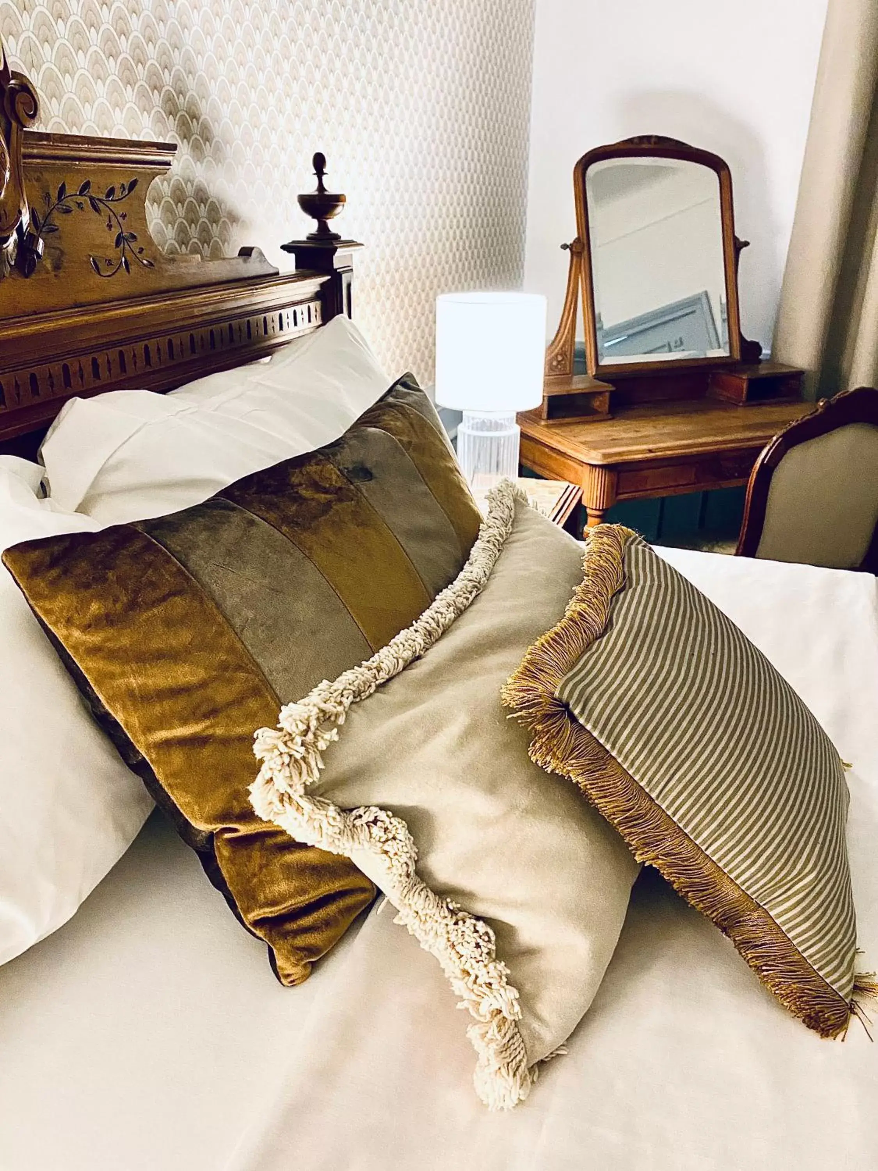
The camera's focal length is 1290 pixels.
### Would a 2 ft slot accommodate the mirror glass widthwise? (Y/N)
Y

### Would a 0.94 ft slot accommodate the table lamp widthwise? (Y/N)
Y

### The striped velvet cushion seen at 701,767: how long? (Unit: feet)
1.7

